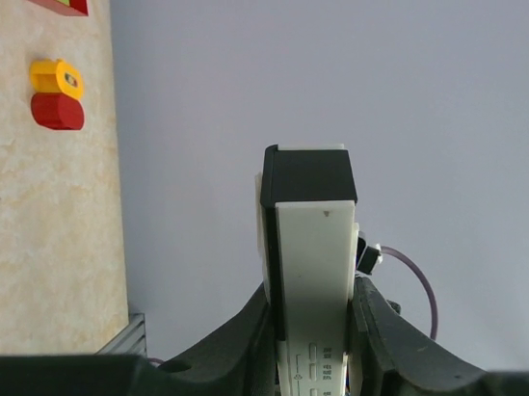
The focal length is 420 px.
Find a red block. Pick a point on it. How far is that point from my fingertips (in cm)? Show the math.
Where the fingertips would meet: at (319, 285), depth ≈ 14.9 cm
Red block: at (58, 113), depth ≈ 49.4 cm
Ahead = object depth − fingertip depth = 49.4 − 14.9 = 34.5 cm
Right of the fingertips ≈ -31.2 cm
Down from the fingertips ≈ -16.1 cm
Straight-line distance = √(ahead² + right² + down²) = √(34.5² + (-31.2)² + (-16.1)²) = 49.2 cm
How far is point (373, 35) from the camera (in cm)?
79.7
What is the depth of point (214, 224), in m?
0.826
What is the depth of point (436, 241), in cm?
84.7
